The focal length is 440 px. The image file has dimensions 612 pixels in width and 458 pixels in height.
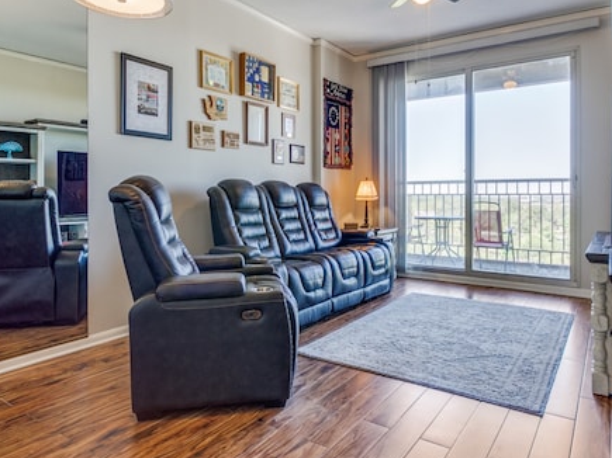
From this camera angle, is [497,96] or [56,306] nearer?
[56,306]

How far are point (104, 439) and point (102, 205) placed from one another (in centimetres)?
167

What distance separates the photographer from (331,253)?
405cm

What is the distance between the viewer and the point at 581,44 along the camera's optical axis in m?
4.36

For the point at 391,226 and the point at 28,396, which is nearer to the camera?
the point at 28,396

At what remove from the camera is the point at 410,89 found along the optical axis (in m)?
5.57

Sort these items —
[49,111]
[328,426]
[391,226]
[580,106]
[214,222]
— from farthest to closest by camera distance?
[391,226]
[580,106]
[214,222]
[49,111]
[328,426]

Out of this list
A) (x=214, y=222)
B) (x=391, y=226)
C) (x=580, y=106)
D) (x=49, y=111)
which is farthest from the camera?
(x=391, y=226)

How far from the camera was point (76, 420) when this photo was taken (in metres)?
2.15

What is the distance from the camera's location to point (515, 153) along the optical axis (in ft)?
16.2

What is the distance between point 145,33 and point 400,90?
3.31 meters

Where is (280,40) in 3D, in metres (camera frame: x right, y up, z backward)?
(-0.28, 2.09, -4.71)

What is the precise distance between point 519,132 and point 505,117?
0.24 meters

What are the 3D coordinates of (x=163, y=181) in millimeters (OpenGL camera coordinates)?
(-1146, 392, -3587)

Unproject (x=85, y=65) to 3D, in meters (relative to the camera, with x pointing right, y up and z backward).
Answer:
(-1.51, 1.13, -2.99)

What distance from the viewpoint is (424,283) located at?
523 centimetres

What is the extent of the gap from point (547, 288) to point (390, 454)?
12.0 feet

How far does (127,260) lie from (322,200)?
9.15 feet

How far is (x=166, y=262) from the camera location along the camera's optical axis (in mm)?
2265

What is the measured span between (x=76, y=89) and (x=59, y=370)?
1803mm

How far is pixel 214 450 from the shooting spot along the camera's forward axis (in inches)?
75.0

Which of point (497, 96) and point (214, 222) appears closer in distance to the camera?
point (214, 222)

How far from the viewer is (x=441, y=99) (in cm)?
537
